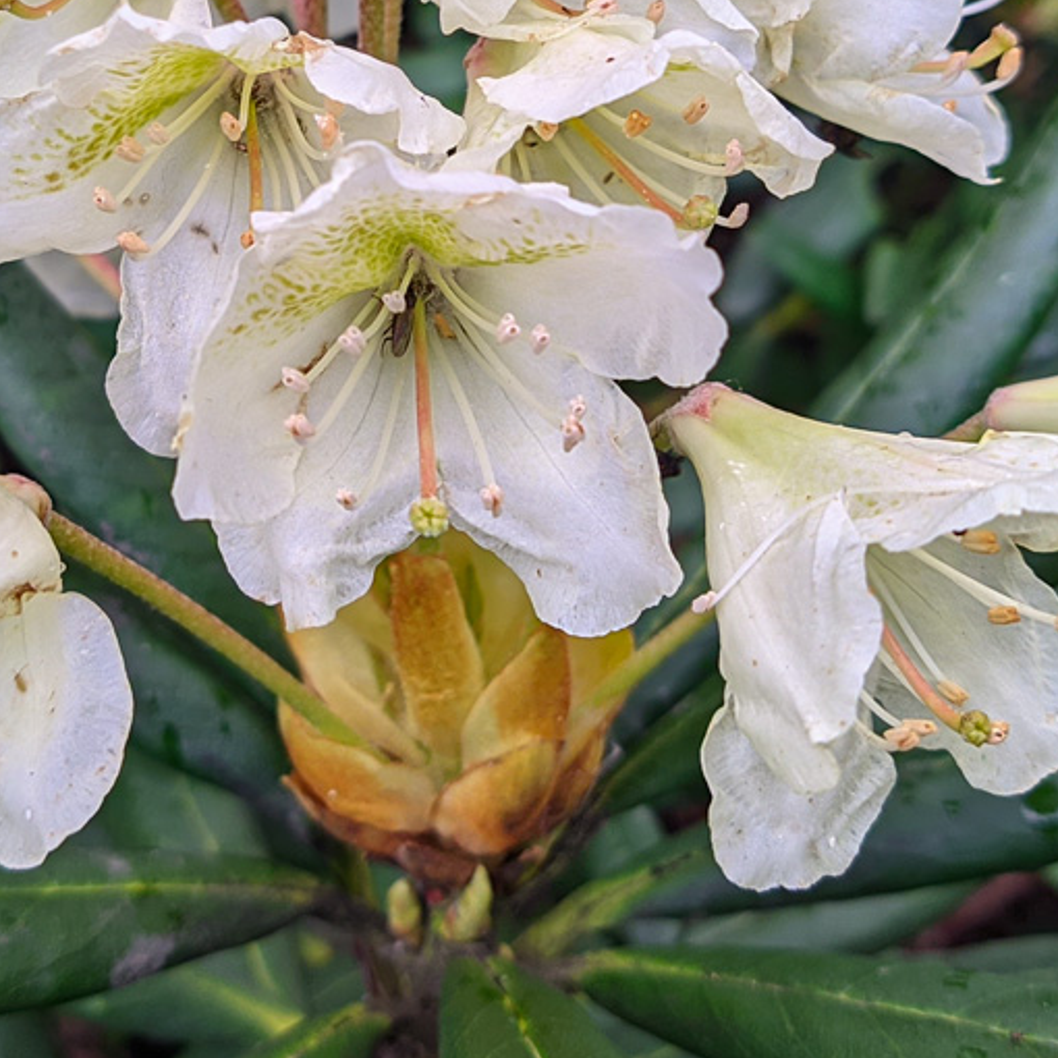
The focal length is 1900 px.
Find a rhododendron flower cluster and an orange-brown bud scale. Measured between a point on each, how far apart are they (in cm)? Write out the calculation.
Rhododendron flower cluster: at (440, 266), depth ≈ 16.4 cm
Orange-brown bud scale: at (447, 714), depth ≈ 17.7 cm
Difference in the image plane ≈ 4.1 cm
Depth difference = 17.7 − 16.4 = 1.3 cm
Distance = √(difference in the image plane² + depth difference²) = √(4.1² + 1.3²) = 4.3 cm
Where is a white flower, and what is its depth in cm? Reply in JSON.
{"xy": [158, 171], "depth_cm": 16.7}
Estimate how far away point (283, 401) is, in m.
0.160
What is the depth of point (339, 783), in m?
0.179
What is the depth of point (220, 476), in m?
0.154
